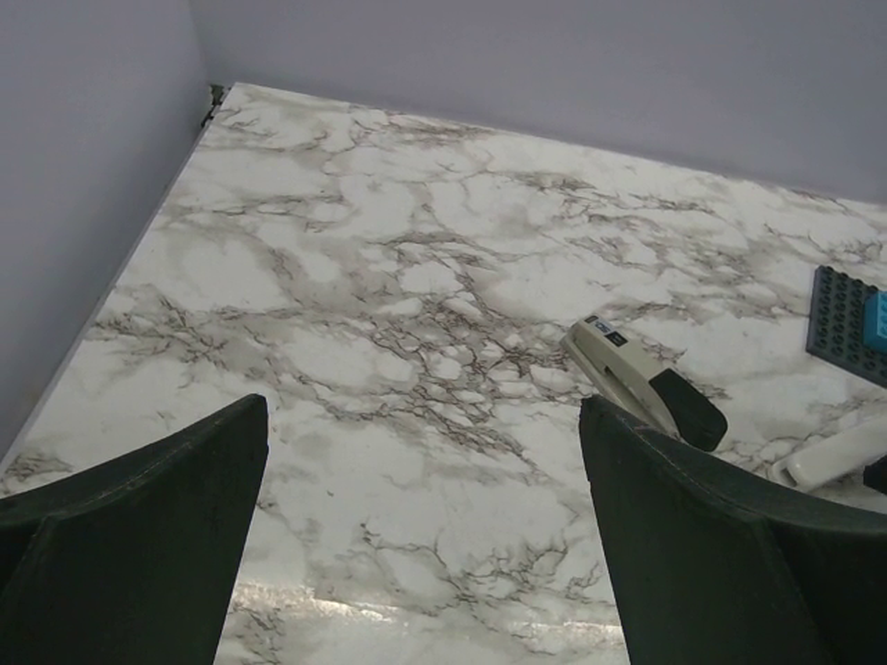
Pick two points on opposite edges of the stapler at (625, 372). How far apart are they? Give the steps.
True size ≈ 14.8 cm
Edge pixels: (569, 329), (717, 444)
Size in pixels = sqrt((717 - 569)^2 + (444 - 329)^2) = 187 px
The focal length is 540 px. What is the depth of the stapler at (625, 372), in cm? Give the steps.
Distance from the camera = focal length * true size / size in pixels = 540 * 14.8 / 187 = 42.7 cm
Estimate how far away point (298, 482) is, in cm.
39.0
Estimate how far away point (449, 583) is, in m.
0.37
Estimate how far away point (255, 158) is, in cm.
57.1
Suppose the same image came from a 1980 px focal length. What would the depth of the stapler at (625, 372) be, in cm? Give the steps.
Distance from the camera = focal length * true size / size in pixels = 1980 * 14.8 / 187 = 156.7 cm
